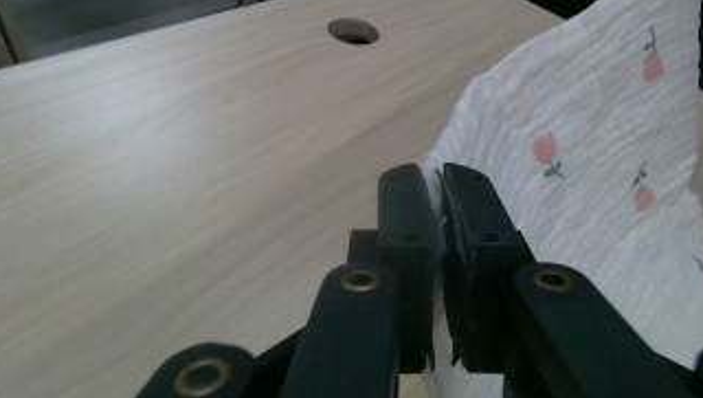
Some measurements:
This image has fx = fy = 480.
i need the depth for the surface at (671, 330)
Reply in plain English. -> The surface at (671, 330) is at a depth of 25.5 centimetres.
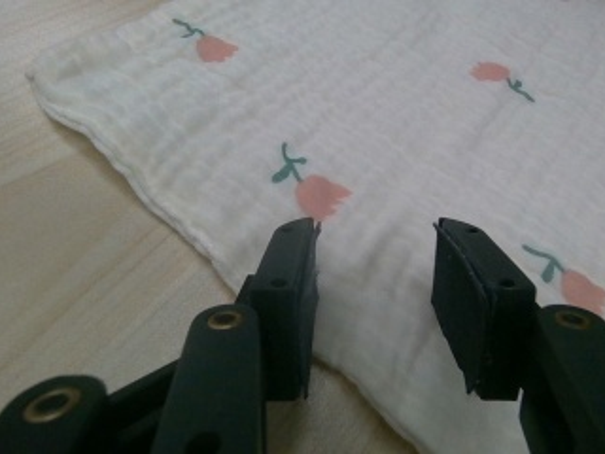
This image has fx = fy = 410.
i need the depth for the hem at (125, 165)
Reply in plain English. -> The hem at (125, 165) is at a depth of 11.1 centimetres.
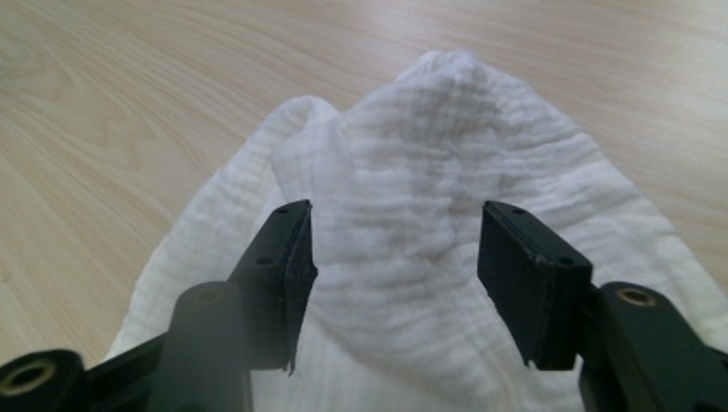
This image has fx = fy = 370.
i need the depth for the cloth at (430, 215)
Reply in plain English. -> The cloth at (430, 215) is at a depth of 17.1 centimetres.
